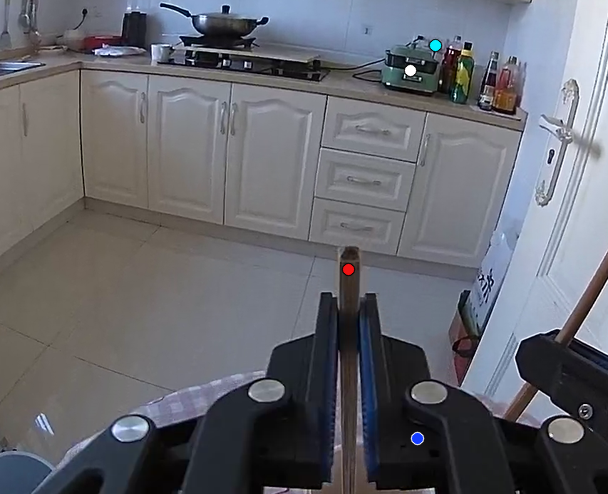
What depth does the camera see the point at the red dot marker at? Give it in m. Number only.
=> 0.11
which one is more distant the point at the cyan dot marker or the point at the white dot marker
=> point at the cyan dot marker
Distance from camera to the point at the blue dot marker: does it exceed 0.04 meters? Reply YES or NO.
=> YES
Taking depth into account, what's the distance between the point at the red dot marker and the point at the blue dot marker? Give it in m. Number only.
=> 0.05
